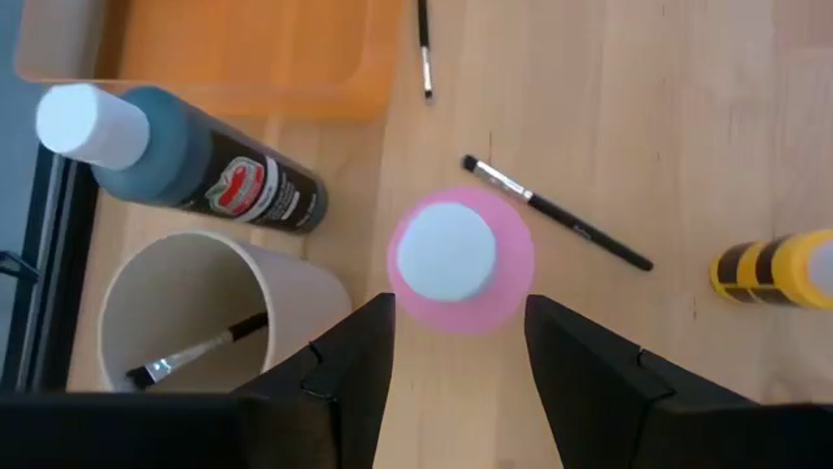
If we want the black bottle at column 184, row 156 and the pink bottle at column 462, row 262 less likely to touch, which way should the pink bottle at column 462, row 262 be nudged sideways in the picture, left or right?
Right.

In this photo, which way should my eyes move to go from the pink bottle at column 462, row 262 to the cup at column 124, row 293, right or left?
Left.

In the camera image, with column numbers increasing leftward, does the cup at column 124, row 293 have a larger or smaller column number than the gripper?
Larger.

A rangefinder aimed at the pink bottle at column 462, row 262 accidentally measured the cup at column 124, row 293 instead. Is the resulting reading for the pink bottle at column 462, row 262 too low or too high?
Too high.

